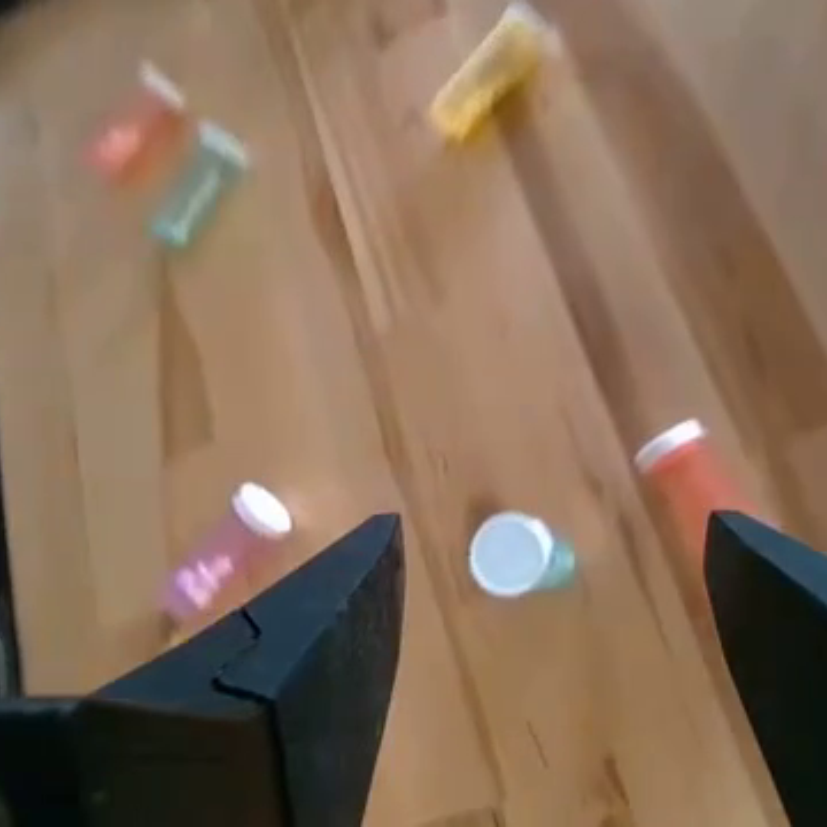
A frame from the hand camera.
In the photo, the pink medicine bottle located at column 249, row 529 is found to the left of the gripper.
The sideways and vertical offset from the gripper's axis to the yellow bottle located at column 515, row 44 is zero inches left and four inches up.
Looking through the camera, the yellow bottle located at column 515, row 44 is about fourteen inches away.
Projected onto the approach axis, the distance from the fingertips to the pink medicine bottle located at column 249, row 529 comes to eight inches.
